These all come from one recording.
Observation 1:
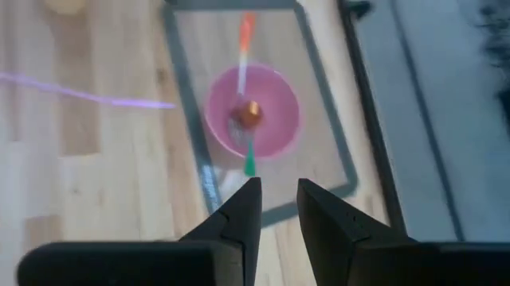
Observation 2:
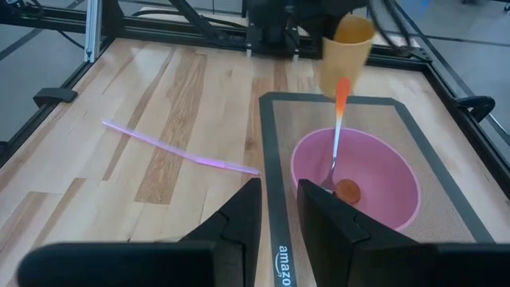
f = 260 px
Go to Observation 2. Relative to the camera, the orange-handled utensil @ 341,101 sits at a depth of 0.345 m.
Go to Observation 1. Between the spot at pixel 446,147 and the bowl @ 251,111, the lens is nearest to the bowl @ 251,111.
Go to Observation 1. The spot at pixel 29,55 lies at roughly 0.360 m from the camera.
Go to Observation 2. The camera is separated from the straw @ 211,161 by 0.379 m.
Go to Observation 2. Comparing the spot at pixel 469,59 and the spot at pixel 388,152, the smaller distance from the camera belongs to the spot at pixel 388,152.
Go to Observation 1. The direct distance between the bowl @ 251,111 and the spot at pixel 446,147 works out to 1.904 m.
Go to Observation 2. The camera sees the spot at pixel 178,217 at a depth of 0.319 m.
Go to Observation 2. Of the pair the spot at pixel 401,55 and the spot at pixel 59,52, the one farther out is the spot at pixel 401,55.
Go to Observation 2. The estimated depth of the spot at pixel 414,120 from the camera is 0.489 m.
